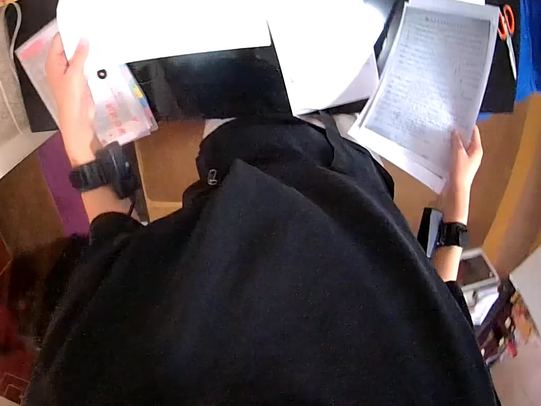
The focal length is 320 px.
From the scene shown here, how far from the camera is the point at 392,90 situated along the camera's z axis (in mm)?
559

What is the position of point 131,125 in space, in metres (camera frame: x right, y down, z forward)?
(-0.290, -0.161, 0.610)

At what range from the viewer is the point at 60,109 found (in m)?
0.32

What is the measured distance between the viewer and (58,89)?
314 mm

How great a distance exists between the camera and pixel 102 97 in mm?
578

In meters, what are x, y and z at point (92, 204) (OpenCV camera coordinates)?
(-0.227, 0.008, 0.367)

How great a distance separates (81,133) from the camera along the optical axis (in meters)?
0.34

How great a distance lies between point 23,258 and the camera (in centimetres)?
147.2

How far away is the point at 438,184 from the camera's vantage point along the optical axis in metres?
0.51

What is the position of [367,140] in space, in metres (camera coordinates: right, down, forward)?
(0.184, -0.107, 0.567)

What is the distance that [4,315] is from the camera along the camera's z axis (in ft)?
5.29

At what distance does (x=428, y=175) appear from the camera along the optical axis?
514 mm
